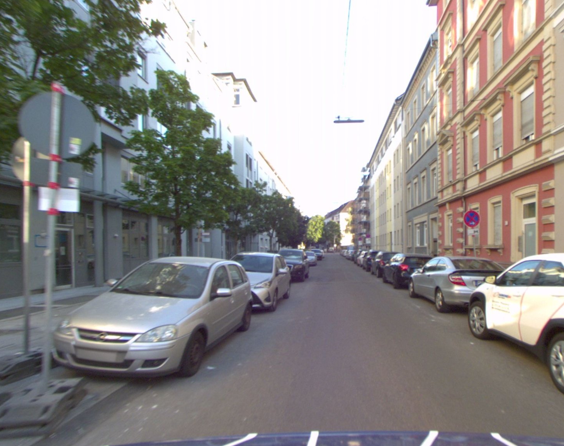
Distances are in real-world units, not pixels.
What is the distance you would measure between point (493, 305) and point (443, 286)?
2.97 meters

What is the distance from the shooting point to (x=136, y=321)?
14.1 feet

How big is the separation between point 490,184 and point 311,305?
968 cm

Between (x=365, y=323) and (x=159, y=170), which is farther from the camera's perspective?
(x=159, y=170)

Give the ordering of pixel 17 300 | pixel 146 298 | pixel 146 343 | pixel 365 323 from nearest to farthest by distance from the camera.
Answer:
1. pixel 146 343
2. pixel 17 300
3. pixel 146 298
4. pixel 365 323

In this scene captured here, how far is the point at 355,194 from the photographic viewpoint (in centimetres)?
6783

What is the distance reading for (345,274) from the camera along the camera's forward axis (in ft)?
72.0

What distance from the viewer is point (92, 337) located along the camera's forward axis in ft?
13.1

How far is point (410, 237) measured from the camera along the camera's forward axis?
30788 millimetres

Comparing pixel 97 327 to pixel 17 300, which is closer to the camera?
pixel 97 327

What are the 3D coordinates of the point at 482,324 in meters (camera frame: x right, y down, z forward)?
(3.32, 1.67, 5.39)

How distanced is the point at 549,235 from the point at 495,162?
4656mm

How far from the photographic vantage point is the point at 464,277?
7620 millimetres

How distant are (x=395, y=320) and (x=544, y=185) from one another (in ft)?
24.3

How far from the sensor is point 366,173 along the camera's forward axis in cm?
6068

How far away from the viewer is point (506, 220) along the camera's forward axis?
13176 millimetres

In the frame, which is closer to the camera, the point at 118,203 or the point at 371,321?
the point at 371,321

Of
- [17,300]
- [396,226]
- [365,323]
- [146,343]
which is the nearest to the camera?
[146,343]

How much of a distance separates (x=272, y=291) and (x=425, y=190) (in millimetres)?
20832

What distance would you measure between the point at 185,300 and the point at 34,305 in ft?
6.33

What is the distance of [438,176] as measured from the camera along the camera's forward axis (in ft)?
70.1

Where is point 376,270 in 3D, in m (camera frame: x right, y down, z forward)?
(5.47, 2.77, 19.63)

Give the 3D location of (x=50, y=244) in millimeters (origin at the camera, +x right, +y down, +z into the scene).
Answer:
(-7985, 842, 13116)
